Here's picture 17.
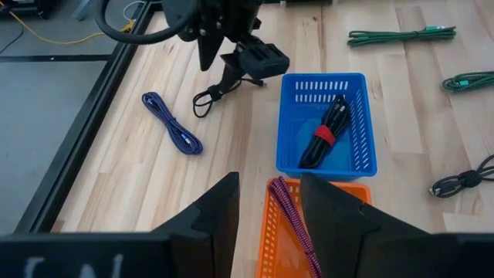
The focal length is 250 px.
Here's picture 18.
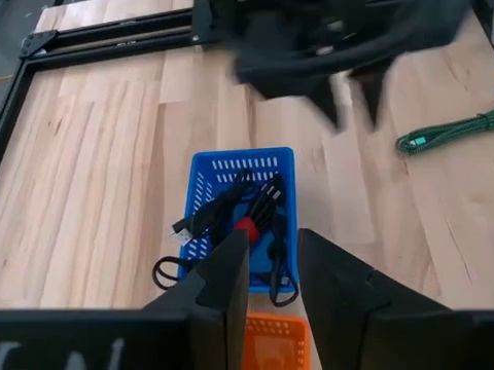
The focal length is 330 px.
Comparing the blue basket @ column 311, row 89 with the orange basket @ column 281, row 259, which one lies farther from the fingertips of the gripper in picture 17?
The blue basket
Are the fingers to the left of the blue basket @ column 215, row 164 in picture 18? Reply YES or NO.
NO
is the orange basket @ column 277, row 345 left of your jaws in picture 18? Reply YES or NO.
NO
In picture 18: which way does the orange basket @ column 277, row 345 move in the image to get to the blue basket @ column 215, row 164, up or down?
Up
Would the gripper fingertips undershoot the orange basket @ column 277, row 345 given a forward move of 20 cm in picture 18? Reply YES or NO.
NO
